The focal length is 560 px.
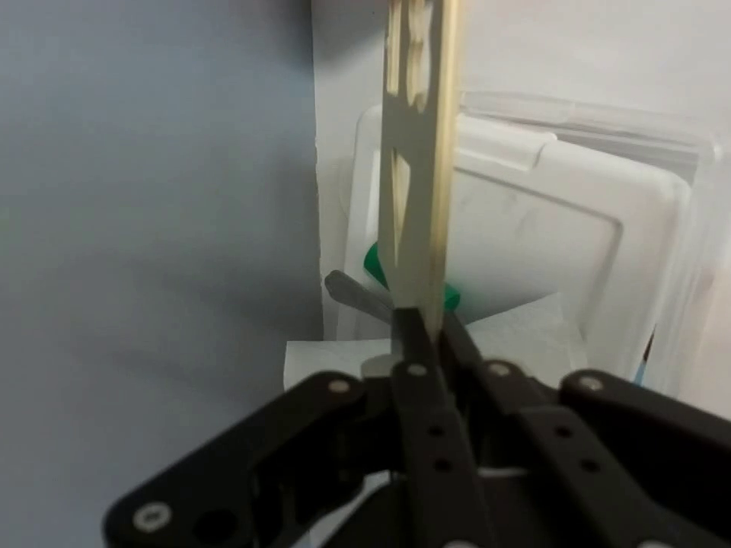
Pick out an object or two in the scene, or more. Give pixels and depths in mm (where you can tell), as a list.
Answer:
- pale lid (547, 228): 295 mm
- plaque (417, 174)

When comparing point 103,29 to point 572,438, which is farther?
point 103,29

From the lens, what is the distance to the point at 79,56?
1.179 ft

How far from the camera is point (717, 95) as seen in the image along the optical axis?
318 millimetres

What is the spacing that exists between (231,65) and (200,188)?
4.54 inches

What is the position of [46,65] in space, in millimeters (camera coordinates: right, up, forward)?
(-201, 131, 340)

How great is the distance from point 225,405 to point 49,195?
0.794 feet

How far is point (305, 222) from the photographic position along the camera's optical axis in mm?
589

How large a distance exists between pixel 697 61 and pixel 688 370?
0.179 metres

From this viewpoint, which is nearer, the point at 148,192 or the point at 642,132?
the point at 642,132

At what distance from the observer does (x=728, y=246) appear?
32.5cm

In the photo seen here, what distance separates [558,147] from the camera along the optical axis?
0.286 m

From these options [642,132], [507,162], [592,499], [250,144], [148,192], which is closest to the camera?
[592,499]

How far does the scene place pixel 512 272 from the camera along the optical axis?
31.9 cm

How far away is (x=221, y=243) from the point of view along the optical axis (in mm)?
484

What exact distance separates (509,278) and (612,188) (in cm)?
7.7

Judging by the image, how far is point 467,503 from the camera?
7.9 cm

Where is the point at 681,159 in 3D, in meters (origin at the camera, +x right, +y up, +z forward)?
(0.182, 0.066, 0.337)
